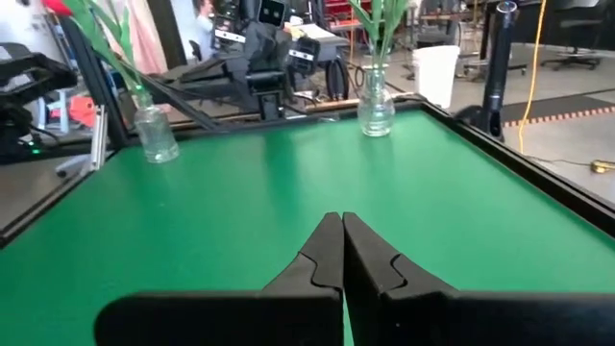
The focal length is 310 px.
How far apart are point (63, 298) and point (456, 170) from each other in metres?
0.522

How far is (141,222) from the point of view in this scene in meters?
0.435

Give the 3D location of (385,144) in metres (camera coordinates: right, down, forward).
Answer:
(0.141, -0.058, 0.590)

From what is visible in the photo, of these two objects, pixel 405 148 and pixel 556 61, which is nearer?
pixel 405 148

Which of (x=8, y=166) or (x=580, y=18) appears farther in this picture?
(x=580, y=18)

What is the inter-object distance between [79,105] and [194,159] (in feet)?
7.952

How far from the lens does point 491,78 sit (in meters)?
2.411

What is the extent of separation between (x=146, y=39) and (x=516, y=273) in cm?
422.7

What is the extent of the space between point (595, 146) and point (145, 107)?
299.2cm

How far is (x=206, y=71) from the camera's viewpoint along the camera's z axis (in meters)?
1.094

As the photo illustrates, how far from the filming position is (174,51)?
420.1 cm

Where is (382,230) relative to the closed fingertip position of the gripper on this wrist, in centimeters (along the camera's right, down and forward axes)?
(7.4, 4.6, 25.7)

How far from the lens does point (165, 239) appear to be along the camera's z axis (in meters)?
0.395

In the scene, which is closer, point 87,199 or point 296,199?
point 296,199

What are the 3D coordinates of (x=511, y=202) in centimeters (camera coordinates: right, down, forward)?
(25.1, 3.4, 38.6)

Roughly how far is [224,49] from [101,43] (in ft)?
0.629

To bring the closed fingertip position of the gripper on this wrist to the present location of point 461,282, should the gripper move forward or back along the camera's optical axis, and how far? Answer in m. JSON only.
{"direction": "forward", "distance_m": 0.176}

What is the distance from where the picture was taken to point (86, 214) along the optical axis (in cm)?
47.1

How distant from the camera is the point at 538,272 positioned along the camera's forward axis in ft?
0.934

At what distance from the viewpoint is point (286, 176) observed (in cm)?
51.5

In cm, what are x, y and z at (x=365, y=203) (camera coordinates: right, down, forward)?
(7.3, 3.8, 41.9)

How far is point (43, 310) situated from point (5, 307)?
4.9 centimetres

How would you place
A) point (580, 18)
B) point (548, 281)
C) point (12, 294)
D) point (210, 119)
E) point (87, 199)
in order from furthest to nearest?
point (580, 18) > point (210, 119) > point (87, 199) > point (12, 294) > point (548, 281)

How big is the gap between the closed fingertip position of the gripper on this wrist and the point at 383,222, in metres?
0.283

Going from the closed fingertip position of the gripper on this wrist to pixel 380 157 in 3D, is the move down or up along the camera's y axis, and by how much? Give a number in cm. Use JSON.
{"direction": "up", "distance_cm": 5.0}

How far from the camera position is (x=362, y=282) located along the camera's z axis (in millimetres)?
73

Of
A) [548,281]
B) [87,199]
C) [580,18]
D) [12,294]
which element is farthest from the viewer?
[580,18]
